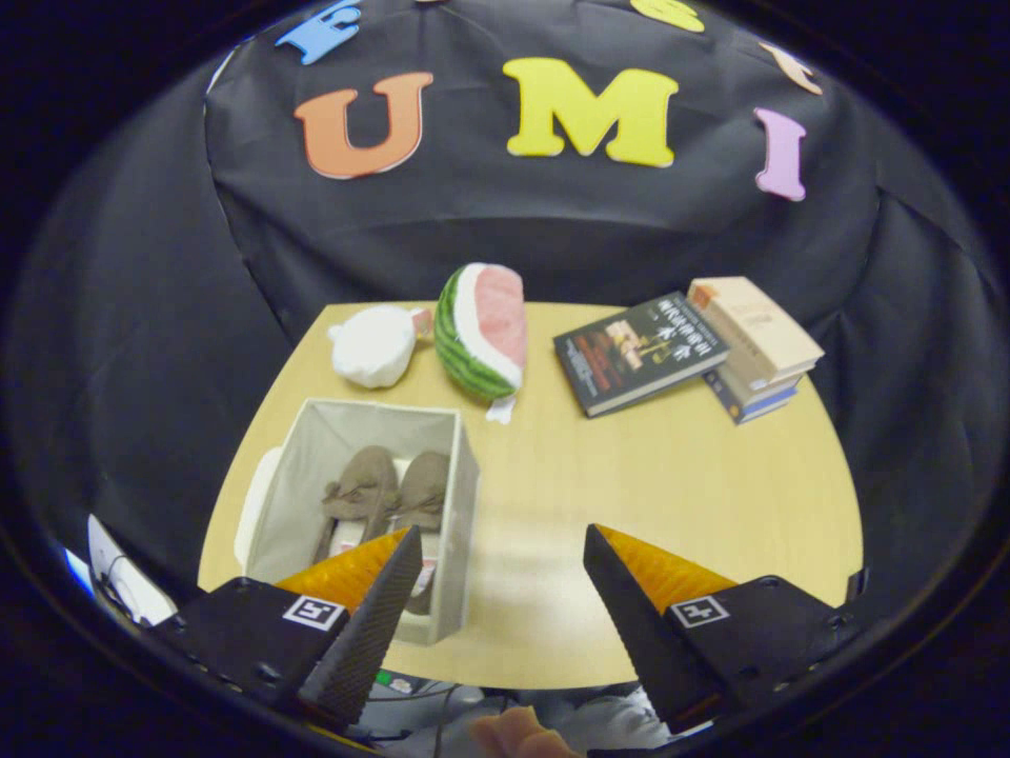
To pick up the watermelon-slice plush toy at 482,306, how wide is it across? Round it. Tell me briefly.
The watermelon-slice plush toy at 482,306: about 5 inches.

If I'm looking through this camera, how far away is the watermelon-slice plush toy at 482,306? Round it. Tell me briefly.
Somewhere near 20 inches.

